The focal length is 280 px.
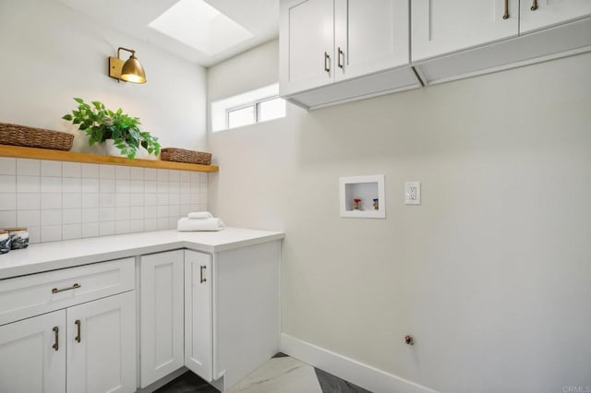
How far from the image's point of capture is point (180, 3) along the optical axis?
2.10 m

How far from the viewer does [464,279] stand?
54.7 inches

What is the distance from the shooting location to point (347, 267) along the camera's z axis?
1.76 m

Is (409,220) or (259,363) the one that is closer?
(409,220)

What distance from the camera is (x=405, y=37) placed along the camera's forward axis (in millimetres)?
1254

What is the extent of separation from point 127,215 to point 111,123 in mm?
689

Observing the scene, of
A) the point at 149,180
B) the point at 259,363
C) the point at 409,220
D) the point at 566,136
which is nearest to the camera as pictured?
the point at 566,136

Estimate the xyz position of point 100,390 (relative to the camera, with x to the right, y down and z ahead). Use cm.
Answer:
(-99, 99, 140)

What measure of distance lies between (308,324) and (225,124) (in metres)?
1.94

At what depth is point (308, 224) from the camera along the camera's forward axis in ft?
6.34

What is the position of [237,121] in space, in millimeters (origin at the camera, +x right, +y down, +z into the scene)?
(-561, -732, 2682)

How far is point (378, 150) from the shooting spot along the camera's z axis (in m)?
1.64

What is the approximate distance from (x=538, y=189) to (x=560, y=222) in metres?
0.16

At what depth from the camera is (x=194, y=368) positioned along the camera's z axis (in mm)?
1684

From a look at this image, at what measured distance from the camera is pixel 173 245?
5.58 ft

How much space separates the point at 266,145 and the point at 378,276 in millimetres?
1255

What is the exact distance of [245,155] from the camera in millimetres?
2305

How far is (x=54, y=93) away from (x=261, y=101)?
1.44 meters

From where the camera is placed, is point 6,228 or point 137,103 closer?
point 6,228

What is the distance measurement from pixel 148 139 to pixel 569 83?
2.43m

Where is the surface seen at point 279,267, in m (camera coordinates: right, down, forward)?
(-0.12, 0.54, 2.07)

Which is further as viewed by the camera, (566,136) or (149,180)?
(149,180)

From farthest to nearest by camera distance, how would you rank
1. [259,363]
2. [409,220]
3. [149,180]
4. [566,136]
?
[149,180]
[259,363]
[409,220]
[566,136]
